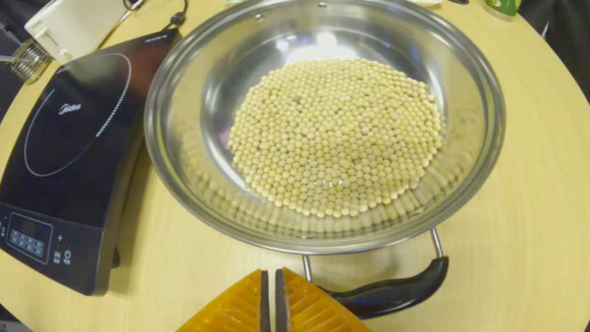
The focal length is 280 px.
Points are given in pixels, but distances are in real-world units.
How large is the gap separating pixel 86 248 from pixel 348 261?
219 mm

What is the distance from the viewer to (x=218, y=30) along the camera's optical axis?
0.244 metres

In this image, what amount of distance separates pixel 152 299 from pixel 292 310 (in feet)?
0.598

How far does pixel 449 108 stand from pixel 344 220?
0.474 ft

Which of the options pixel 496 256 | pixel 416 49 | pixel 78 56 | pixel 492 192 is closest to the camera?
pixel 496 256

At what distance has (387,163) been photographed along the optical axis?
221 mm

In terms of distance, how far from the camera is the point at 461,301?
172mm

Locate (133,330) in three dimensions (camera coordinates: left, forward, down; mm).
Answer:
(152, 191, 184)

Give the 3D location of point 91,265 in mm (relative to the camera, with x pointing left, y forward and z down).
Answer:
(165, 171, 95)

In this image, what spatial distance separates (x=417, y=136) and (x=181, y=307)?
0.267 meters

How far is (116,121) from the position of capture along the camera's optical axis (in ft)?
0.777

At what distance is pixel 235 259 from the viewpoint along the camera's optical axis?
0.219 metres

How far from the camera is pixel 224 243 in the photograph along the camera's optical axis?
0.743ft

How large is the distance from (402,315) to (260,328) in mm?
146

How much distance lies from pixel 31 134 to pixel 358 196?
418 mm

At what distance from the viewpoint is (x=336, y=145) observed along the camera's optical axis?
236mm

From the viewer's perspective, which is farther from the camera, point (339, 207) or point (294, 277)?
point (339, 207)

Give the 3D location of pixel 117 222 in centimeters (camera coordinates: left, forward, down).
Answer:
(15.3, 20.4, 5.7)

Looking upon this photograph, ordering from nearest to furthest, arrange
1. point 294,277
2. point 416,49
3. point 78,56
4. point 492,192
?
point 294,277, point 492,192, point 416,49, point 78,56

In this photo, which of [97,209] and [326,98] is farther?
[326,98]

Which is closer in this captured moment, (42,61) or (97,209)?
(97,209)

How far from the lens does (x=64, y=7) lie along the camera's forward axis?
11.31 inches

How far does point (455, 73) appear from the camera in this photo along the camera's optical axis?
0.674 feet
